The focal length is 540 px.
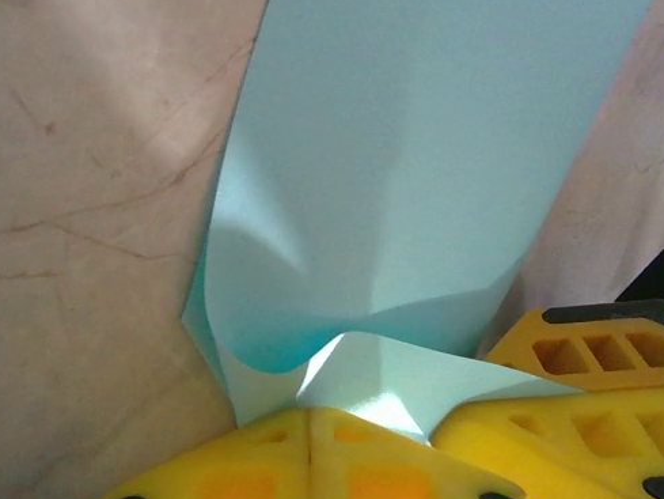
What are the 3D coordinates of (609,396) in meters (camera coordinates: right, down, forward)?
(0.058, 0.031, 0.115)

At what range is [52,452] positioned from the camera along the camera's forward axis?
60 mm

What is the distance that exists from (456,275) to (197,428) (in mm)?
62

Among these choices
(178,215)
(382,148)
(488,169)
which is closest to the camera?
(178,215)

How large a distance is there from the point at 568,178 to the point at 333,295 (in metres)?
0.096

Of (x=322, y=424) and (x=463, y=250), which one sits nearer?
(x=322, y=424)

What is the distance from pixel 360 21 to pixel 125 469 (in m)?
0.067

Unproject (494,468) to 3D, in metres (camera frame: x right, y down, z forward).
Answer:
(0.032, 0.044, 0.109)

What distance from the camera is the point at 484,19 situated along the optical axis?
0.089 metres

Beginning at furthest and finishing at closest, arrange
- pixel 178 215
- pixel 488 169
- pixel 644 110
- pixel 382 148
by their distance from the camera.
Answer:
pixel 644 110, pixel 488 169, pixel 382 148, pixel 178 215

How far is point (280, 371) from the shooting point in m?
0.083

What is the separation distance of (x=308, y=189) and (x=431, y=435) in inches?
2.79

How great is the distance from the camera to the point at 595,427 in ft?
0.368

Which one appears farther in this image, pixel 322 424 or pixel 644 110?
pixel 644 110

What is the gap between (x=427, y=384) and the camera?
11.1 centimetres

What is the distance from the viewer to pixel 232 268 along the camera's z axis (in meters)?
0.070

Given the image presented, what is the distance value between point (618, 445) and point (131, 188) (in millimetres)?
104

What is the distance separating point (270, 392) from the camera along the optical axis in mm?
83

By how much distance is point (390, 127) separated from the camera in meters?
0.081

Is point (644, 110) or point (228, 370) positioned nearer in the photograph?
point (228, 370)

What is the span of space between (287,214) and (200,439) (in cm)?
3.6

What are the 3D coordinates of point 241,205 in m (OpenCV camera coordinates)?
(-0.012, -0.006, 0.067)

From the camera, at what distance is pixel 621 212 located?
20.6cm
